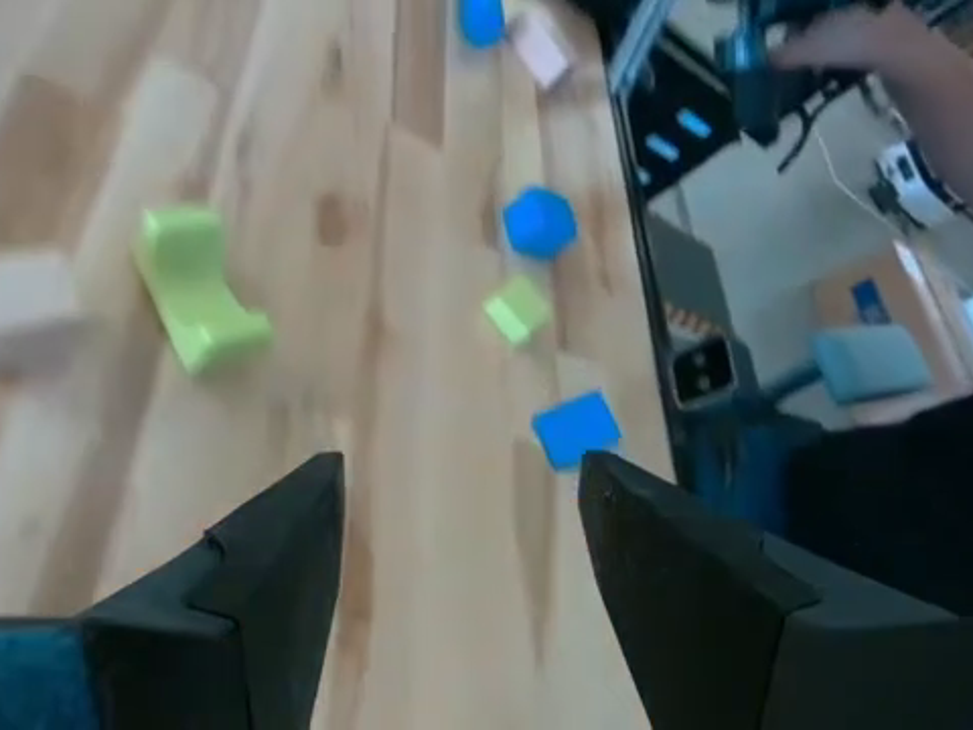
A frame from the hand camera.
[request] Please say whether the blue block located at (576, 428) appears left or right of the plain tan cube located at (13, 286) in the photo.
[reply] right
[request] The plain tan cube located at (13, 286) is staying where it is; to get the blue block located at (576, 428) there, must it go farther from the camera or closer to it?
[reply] closer
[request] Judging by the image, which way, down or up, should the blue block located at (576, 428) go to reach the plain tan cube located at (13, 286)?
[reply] up
